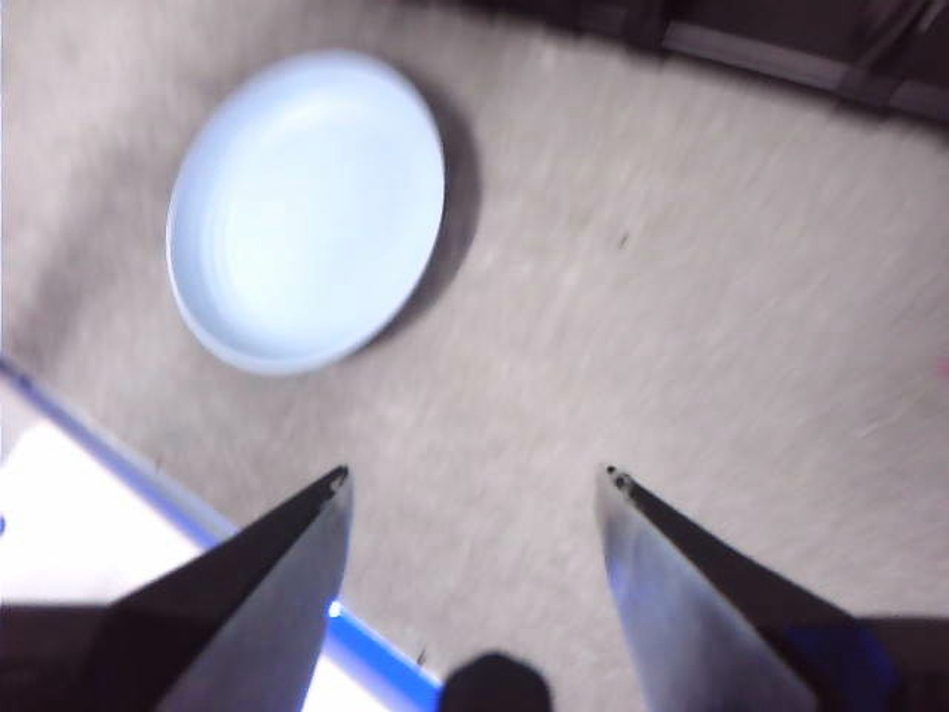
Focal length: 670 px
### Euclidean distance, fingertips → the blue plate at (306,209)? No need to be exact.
14 in

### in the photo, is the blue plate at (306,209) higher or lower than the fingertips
higher

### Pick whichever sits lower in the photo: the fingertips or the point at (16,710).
the point at (16,710)

